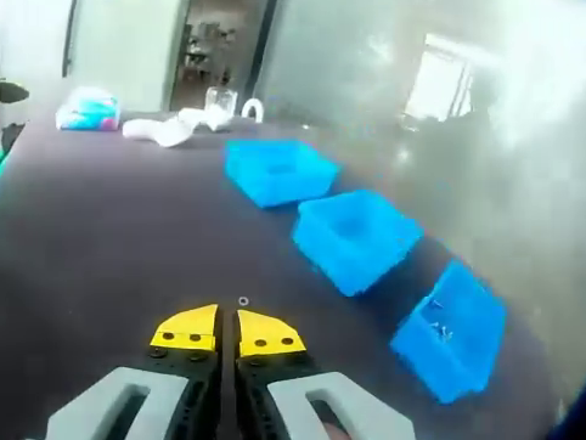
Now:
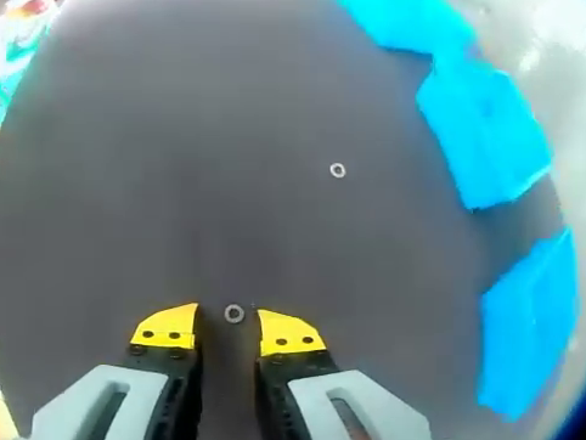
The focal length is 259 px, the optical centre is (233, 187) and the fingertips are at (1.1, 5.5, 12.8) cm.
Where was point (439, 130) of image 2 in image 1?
[311, 253]
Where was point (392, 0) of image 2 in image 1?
[267, 169]
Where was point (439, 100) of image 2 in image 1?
[308, 232]
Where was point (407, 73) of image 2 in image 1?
[283, 221]
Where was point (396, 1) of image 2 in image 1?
[271, 169]
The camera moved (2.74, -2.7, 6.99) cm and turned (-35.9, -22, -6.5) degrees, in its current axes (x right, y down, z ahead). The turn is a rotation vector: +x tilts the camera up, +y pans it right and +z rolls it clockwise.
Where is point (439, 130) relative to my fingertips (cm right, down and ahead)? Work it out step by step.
Same point in image 1: (311, 253)
Lens distortion: too large to triangulate
Depth ≈ 15.2 cm
Right of the camera ≈ 16.2 cm
Down from the camera ≈ -4.5 cm
Offset = (right, down, depth) − fingertips = (16.2, -4.5, 15.2) − (1.1, 5.5, 12.8) = (15.1, -10.0, 2.4) cm
Between the fingers? no
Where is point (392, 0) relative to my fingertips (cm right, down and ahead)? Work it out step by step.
Same point in image 1: (267, 169)
Lens distortion: too large to triangulate
Depth ≈ 15.7 cm
Right of the camera ≈ 14.6 cm
Down from the camera ≈ -17.3 cm
Offset = (right, down, depth) − fingertips = (14.6, -17.3, 15.7) − (1.1, 5.5, 12.8) = (13.5, -22.8, 2.9) cm
Between the fingers? no
